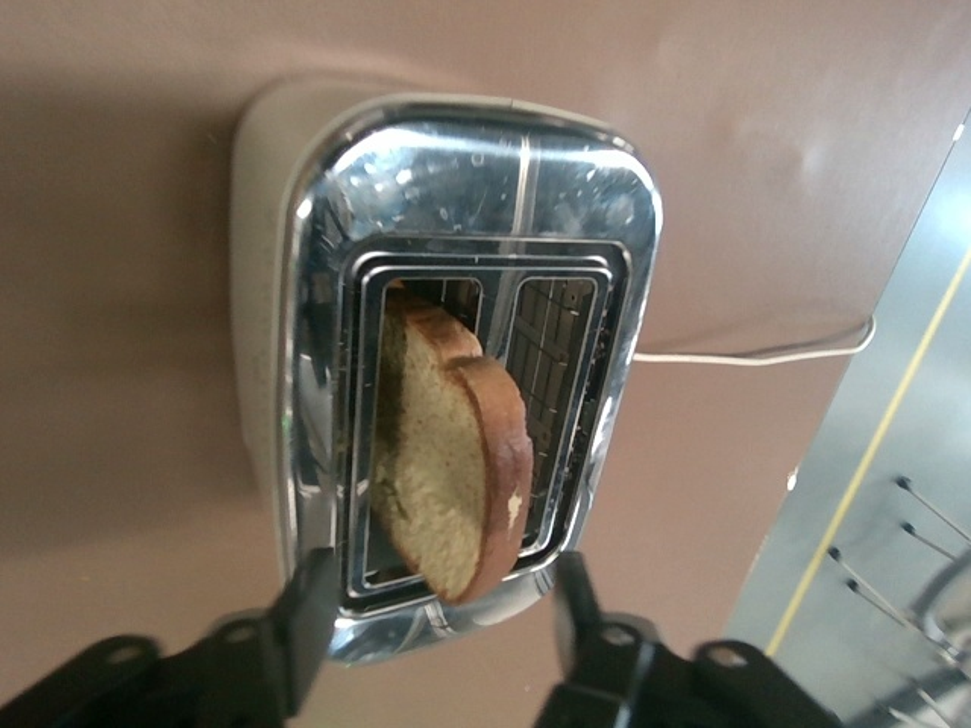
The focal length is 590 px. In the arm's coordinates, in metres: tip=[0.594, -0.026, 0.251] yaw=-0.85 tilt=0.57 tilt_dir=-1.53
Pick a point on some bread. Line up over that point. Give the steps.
Bread: at (449, 455)
Spot straight below the gripper: (372, 446)
Offset right in the picture ≈ 0.020 m
Offset up in the picture ≈ 0.006 m
Picture right, in the arm's axes = (cos(yaw), sin(yaw)) = (cos(-0.85), sin(-0.85)) = (0.660, -0.751)
Picture up, in the arm's axes = (-sin(yaw), cos(yaw)) = (0.751, 0.660)
Move = offset right × picture right + offset up × picture up = 0.020 × (0.660, -0.751) + 0.006 × (0.751, 0.660) = (0.018, -0.011) m
Target = tip + move = (0.594, -0.026) + (0.018, -0.011) = (0.612, -0.037) m
Length of the move = √(0.018² + (-0.011)²) = 0.021 m
Lined up to begin with (within 0.02 m)? 0.021 ≥ 0.02, so no
